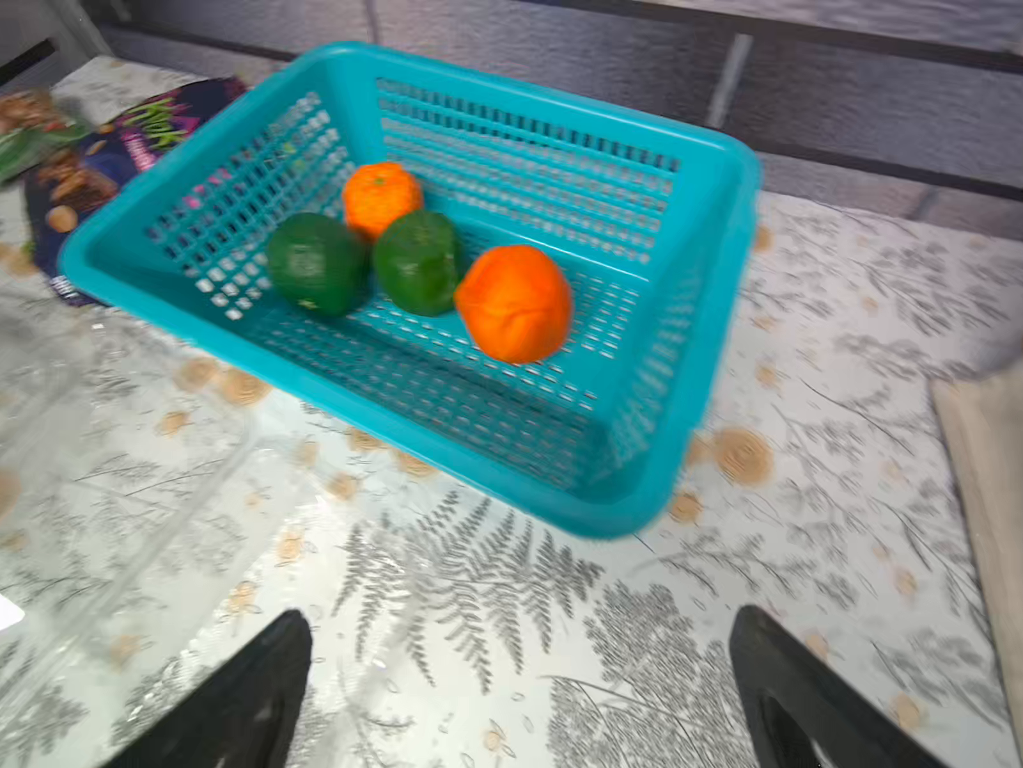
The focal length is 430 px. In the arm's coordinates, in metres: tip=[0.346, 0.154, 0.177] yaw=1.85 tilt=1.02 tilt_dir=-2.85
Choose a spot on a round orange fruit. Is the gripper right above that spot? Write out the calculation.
Round orange fruit: at (511, 297)
Going straight down, the gripper lands at: (523, 656)
Offset right in the picture ≈ -0.007 m
Offset up in the picture ≈ 0.184 m
Picture right, in the arm's axes = (cos(yaw), sin(yaw)) = (cos(1.85), sin(1.85)) = (-0.276, 0.961)
Picture up, in the arm's axes = (-sin(yaw), cos(yaw)) = (-0.961, -0.276)
Move = offset right * picture right + offset up * picture up = -0.007 * (-0.276, 0.961) + 0.184 * (-0.961, -0.276) = (-0.175, -0.058) m
Goal = tip + move = (0.346, 0.154) + (-0.175, -0.058) = (0.171, 0.096) m
Length of the move = sqrt((-0.175)^2 + (-0.058)^2) = 0.184 m
Lined up (within 0.02 m)? 0.184 >= 0.02, so no
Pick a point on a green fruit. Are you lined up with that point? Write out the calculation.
Green fruit: at (315, 251)
Going straight down, the gripper lands at: (523, 656)
Offset right in the picture ≈ -0.140 m
Offset up in the picture ≈ 0.217 m
Picture right, in the arm's axes = (cos(yaw), sin(yaw)) = (cos(1.85), sin(1.85)) = (-0.276, 0.961)
Picture up, in the arm's axes = (-sin(yaw), cos(yaw)) = (-0.961, -0.276)
Move = offset right * picture right + offset up * picture up = -0.140 * (-0.276, 0.961) + 0.217 * (-0.961, -0.276) = (-0.170, -0.194) m
Goal = tip + move = (0.346, 0.154) + (-0.170, -0.194) = (0.176, -0.040) m
Length of the move = sqrt((-0.170)^2 + (-0.194)^2) = 0.258 m
Lined up (within 0.02 m)? 0.258 >= 0.02, so no
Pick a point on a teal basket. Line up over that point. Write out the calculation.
Teal basket: at (626, 190)
Going straight down, the gripper lands at: (523, 656)
Offset right in the picture ≈ 0.079 m
Offset up in the picture ≈ 0.280 m
Picture right, in the arm's axes = (cos(yaw), sin(yaw)) = (cos(1.85), sin(1.85)) = (-0.276, 0.961)
Picture up, in the arm's axes = (-sin(yaw), cos(yaw)) = (-0.961, -0.276)
Move = offset right * picture right + offset up * picture up = 0.079 * (-0.276, 0.961) + 0.280 * (-0.961, -0.276) = (-0.291, -0.001) m
Goal = tip + move = (0.346, 0.154) + (-0.291, -0.001) = (0.055, 0.153) m
Length of the move = sqrt((-0.291)^2 + (-0.001)^2) = 0.291 m
Lined up before the move (within 0.02 m)? 0.291 >= 0.02, so no
